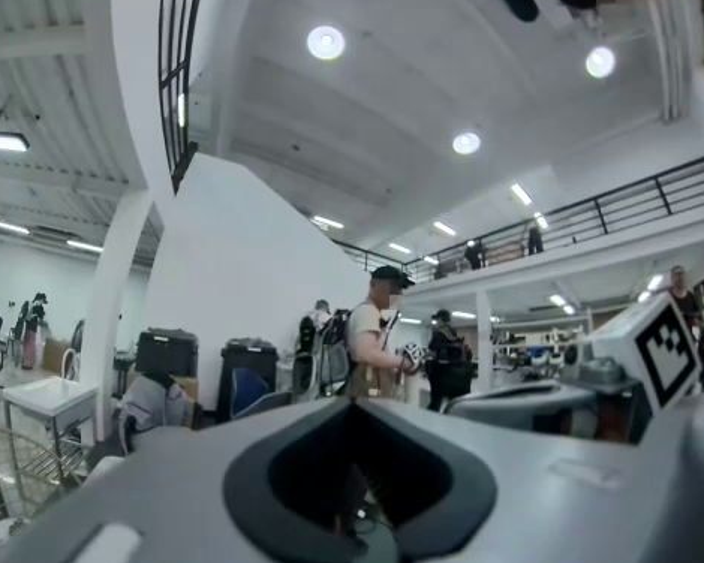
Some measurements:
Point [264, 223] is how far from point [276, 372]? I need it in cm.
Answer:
214.1cm
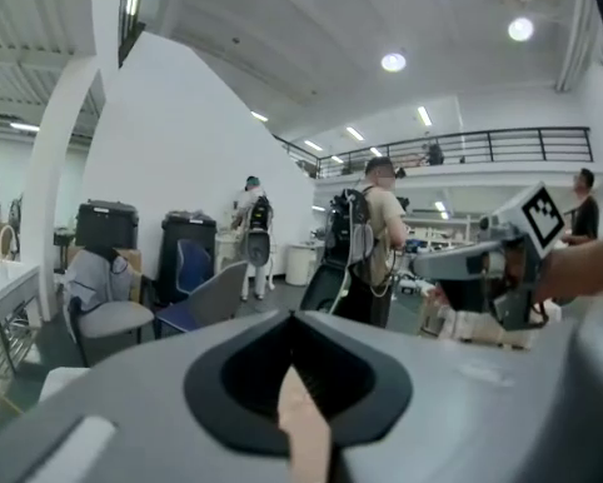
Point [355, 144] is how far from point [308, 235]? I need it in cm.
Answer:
687.5cm
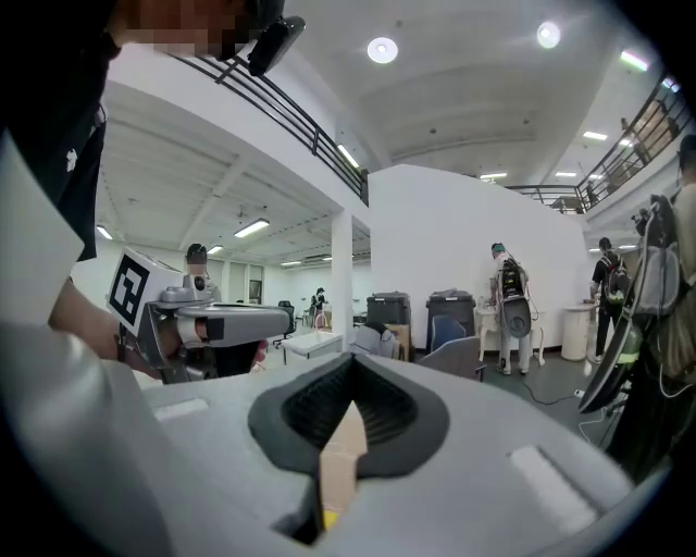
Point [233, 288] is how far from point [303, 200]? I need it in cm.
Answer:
412.2cm
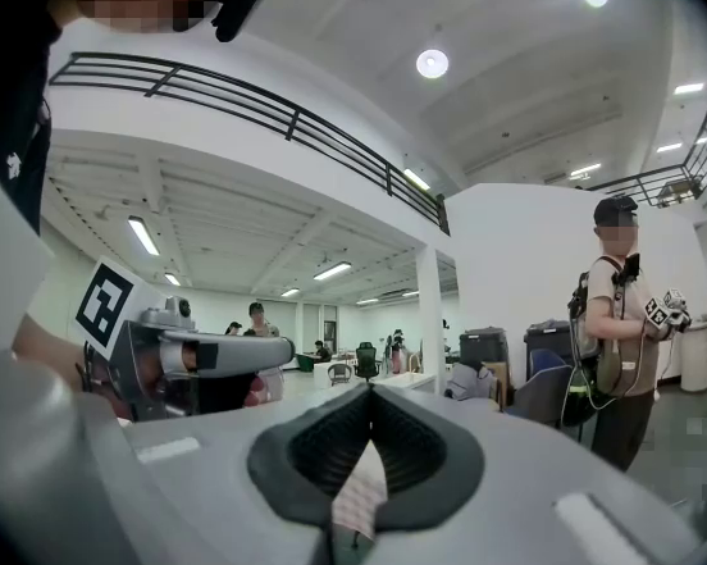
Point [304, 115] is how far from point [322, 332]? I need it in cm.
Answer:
529.5cm
